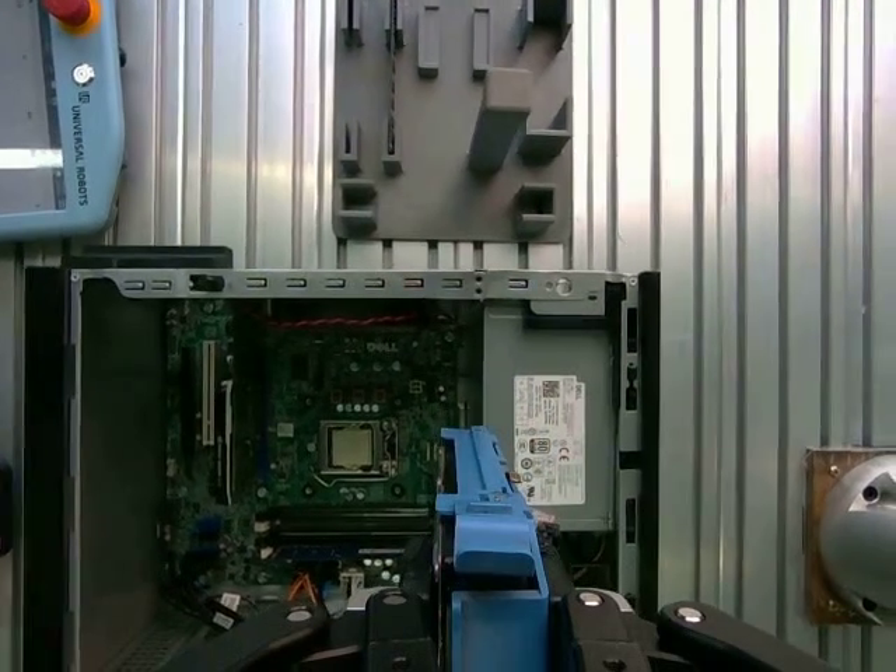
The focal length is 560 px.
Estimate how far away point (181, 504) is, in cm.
45.9
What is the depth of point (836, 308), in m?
0.500
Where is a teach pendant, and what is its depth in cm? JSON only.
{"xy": [58, 114], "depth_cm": 43.7}
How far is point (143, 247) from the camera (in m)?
0.343
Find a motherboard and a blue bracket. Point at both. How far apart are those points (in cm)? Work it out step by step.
Motherboard: at (350, 422), depth ~ 46.4 cm
Blue bracket: at (490, 520), depth ~ 13.3 cm
Difference in the image plane ~ 9.5 cm
Depth difference = 46.4 - 13.3 = 33.1 cm
Total distance = sqrt(difference in the image plane**2 + depth difference**2) = sqrt(9.5**2 + 33.1**2) = 34.4 cm
